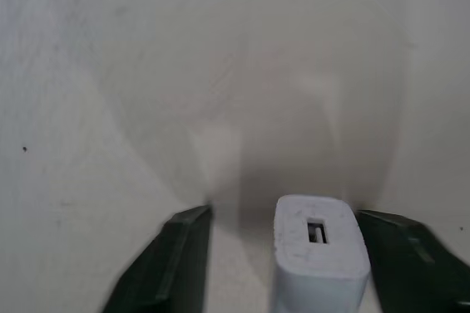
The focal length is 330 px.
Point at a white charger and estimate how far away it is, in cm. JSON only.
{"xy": [322, 271], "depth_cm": 7.6}
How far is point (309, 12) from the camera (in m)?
0.081
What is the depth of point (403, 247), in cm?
7.8
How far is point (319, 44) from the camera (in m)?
0.084
